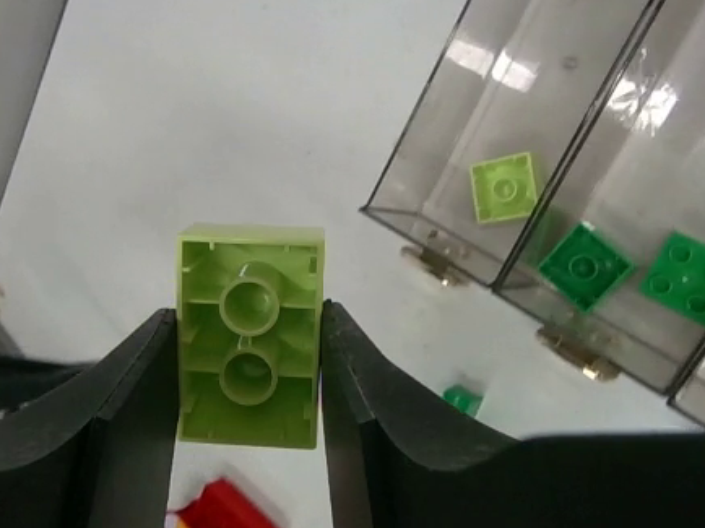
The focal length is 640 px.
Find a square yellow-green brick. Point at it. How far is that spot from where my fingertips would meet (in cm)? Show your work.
Where the fingertips would meet: pixel (251, 318), depth ≈ 14.9 cm
Square yellow-green brick: pixel (504, 182), depth ≈ 32.8 cm
Forward = object depth − fingertip depth = 32.8 − 14.9 = 17.9 cm
Right of the fingertips ≈ 12.3 cm
Down from the fingertips ≈ -4.6 cm
Total distance = √(forward² + right² + down²) = √(17.9² + 12.3² + (-4.6)²) = 22.2 cm
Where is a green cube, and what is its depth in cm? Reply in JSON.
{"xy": [691, 278], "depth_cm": 27.6}
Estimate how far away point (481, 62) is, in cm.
36.0
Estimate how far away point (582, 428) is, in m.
0.321
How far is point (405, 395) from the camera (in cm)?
9.1
